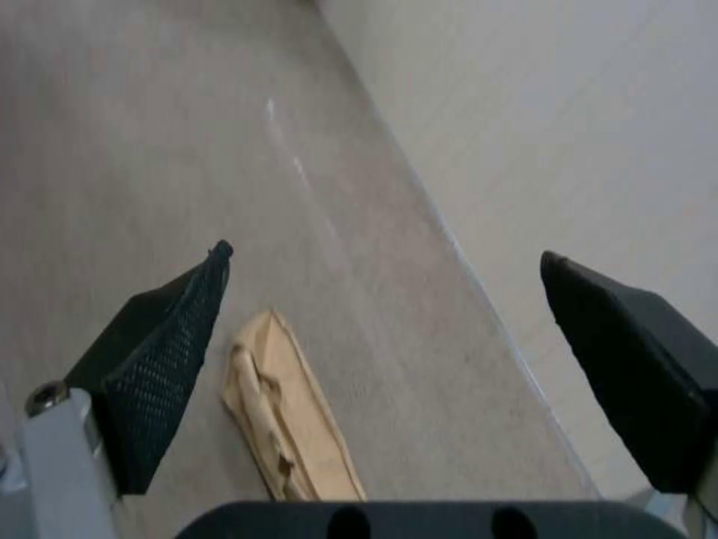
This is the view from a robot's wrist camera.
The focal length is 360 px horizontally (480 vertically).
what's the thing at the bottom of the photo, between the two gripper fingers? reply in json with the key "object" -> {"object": "crumpled brown paper"}
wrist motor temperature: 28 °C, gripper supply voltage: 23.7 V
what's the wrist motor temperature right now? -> the wrist motor is at 28 °C.
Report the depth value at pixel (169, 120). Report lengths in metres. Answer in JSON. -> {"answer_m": 0.404}
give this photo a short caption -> gripper above a plain surface
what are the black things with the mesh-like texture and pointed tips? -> they're the gripper's fingers.
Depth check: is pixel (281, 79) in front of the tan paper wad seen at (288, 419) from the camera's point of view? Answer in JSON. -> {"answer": false}
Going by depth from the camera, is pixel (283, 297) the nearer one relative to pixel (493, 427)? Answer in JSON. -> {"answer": true}
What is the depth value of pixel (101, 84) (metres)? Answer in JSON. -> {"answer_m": 0.367}
